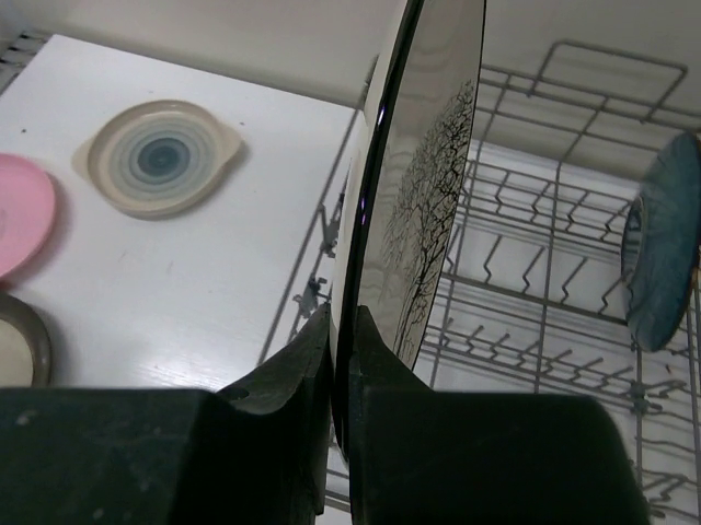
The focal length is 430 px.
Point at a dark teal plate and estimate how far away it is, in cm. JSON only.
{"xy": [663, 224], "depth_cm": 36.2}
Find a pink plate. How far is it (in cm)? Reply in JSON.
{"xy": [27, 196], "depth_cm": 56.4}
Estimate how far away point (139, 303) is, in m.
0.515
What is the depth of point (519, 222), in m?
0.554
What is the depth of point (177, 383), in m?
0.479
